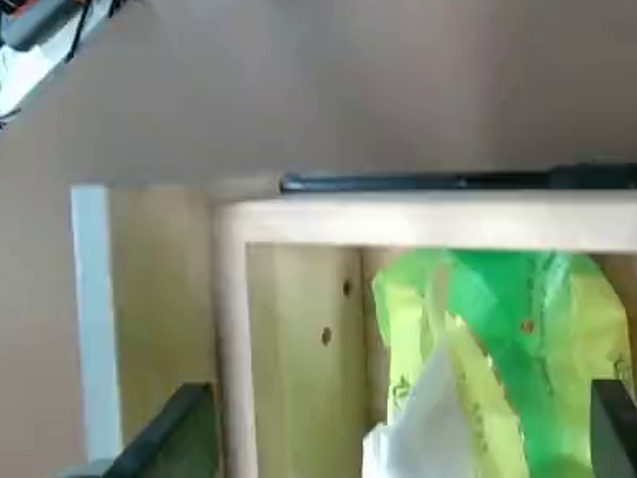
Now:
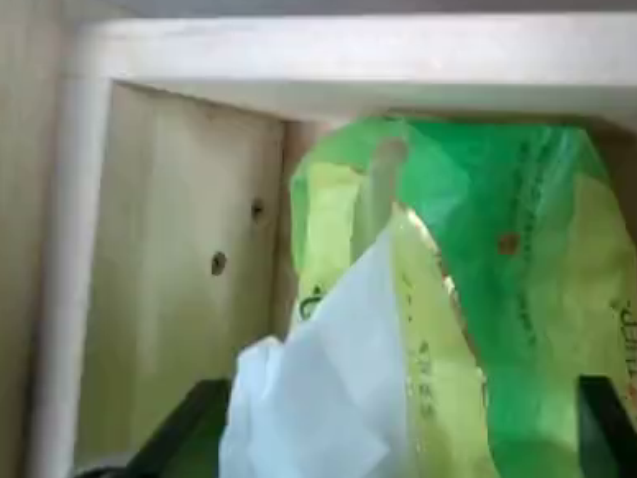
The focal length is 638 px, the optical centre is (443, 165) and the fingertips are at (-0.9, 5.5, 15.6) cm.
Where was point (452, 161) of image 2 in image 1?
[482, 278]
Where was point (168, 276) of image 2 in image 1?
[295, 356]
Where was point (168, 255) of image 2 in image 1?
[293, 342]
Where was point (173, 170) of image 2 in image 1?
[290, 282]
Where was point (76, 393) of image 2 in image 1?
[254, 450]
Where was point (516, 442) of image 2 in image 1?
[545, 463]
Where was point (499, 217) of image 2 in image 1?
[520, 310]
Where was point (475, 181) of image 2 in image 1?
[499, 289]
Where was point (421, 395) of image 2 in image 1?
[478, 439]
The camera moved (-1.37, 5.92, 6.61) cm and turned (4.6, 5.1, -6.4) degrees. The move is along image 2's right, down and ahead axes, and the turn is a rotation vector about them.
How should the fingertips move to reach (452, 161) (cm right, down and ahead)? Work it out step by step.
In image 1: (482, 278)
Lens distortion: small
Without the rotation = (482, 278) rotated by (-4.6, -5.1, 6.4) degrees = (409, 332)
Disparity in y = 332 − 161 = 171 px
Pixels from centre = 332 − 165 = 167 px
Depth = (focal length × move down − pixels from centre × move ahead) / disparity = (638 × 5.92 − 167 × 6.61) / 171 = (3776.96 − 1103.87) / 171 = 2673.09 / 171 = 15.6 cm
Right of the camera = (x − centre x) × depth / focal length = (452 − 443) × 15.6 / 638 = 0.2 cm
Down from the camera = (y − centre y) × depth / focal length = (161 − 165) × 15.6 / 638 = -0.1 cm
From the fingertips = (right, down, depth) − fingertips = (0.2, -0.1, 15.6) − (-0.9, 5.5, 15.6) = (1.1, -5.6, 0.0) cm
Between the fingers? no
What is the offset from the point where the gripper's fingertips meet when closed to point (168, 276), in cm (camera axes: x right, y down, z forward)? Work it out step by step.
In image 1: (295, 356)
Lens distortion: small
Without the rotation = (295, 356) rotated by (-4.6, -5.1, 6.4) degrees = (204, 397)
Disparity in y = 397 − 276 = 121 px
Pixels from centre = 397 − 165 = 232 px
Depth = (focal length × move down − pixels from centre × move ahead) / disparity = (638 × 5.92 − 232 × 6.61) / 121 = (3776.96 − 1533.52) / 121 = 2243.44 / 121 = 18.5 cm
Right of the camera = (x − centre x) × depth / focal length = (168 − 443) × 18.5 / 638 = -8.0 cm
Down from the camera = (y − centre y) × depth / focal length = (276 − 165) × 18.5 / 638 = 3.2 cm
From the fingertips = (right, down, depth) − fingertips = (-8.0, 3.2, 18.5) − (-0.9, 5.5, 15.6) = (-7.1, -2.3, 2.9) cm
Between the fingers? no
